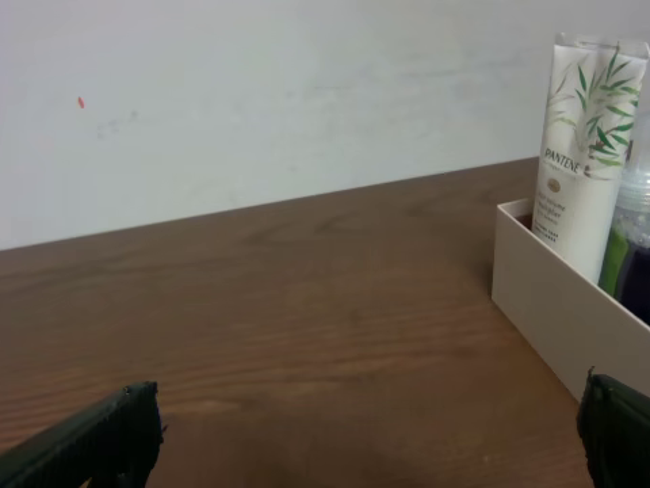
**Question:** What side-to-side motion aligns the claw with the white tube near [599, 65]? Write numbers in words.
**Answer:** Right: thirteen centimetres.

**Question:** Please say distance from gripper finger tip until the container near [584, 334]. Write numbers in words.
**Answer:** Twenty-two centimetres.

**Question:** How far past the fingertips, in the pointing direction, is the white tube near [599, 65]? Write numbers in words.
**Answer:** Nineteen centimetres.

